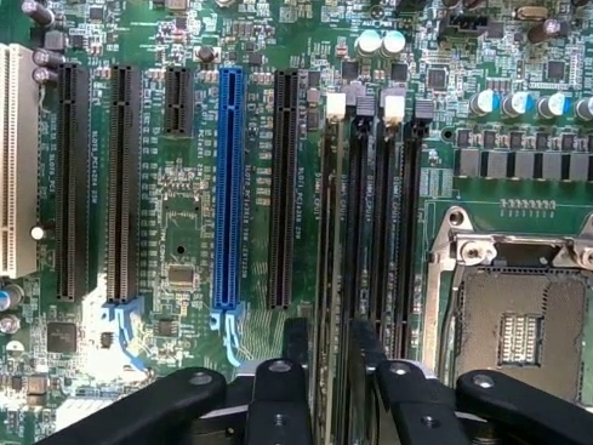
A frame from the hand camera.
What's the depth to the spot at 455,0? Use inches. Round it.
7 inches.
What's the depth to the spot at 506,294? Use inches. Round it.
7 inches.
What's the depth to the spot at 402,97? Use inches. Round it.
7 inches.
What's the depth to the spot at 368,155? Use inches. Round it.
7 inches.
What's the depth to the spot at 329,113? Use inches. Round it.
7 inches.
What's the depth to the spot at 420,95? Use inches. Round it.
7 inches.
